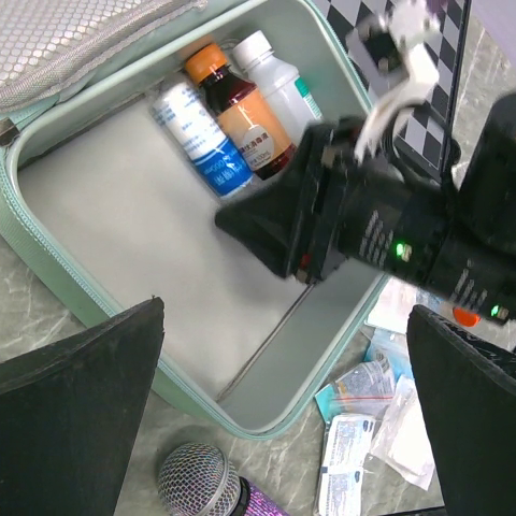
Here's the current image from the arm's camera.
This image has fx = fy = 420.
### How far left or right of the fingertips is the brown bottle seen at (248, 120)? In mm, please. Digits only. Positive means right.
-34

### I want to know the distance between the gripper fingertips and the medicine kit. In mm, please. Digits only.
187

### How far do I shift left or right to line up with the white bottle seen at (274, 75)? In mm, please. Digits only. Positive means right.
-17

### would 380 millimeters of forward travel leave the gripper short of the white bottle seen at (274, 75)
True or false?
false

